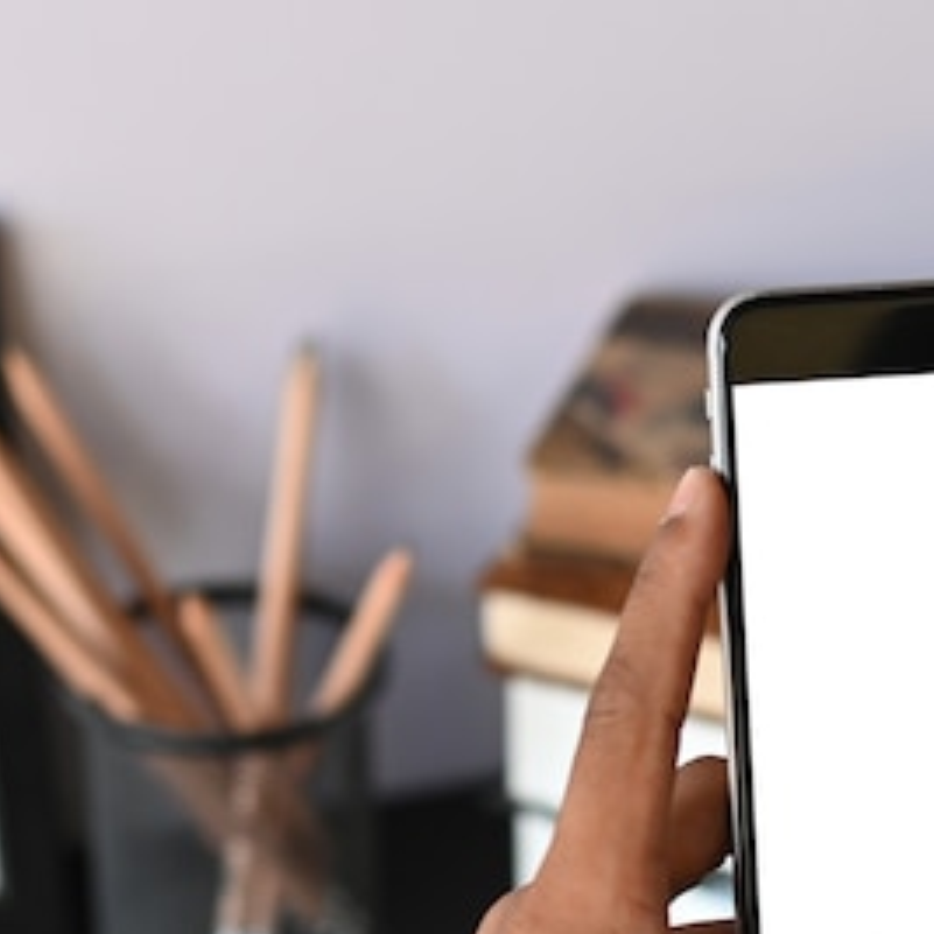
the smartphone at column 904, row 652 further from lens than the pencil at column 285, row 540
[A] Yes
[B] No
[B] No

Give me the range from the camera to point column 369, row 211.
[A] 1119 mm
[B] 1779 mm
[A] 1119 mm

What is the depth value of the glass pencil cup at column 236, row 858?
[A] 661 mm
[B] 1102 mm
[B] 1102 mm

